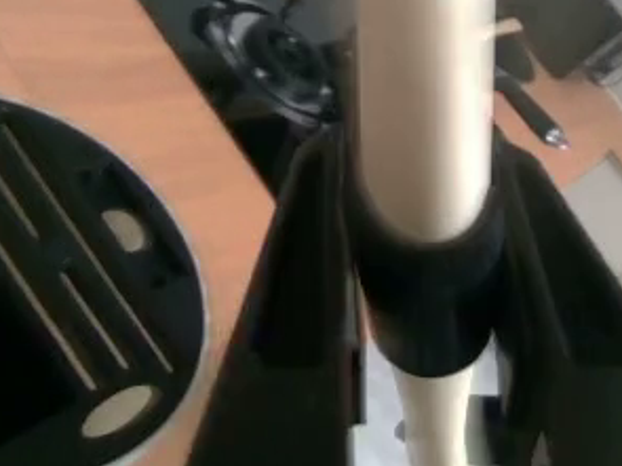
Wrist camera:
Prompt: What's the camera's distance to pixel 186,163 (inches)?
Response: 23.6

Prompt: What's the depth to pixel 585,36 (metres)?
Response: 1.533

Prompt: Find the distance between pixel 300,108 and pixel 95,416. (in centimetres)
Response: 60.5

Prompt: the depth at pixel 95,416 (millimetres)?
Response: 203

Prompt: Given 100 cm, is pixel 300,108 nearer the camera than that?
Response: Yes.

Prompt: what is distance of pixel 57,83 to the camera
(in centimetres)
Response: 54.7

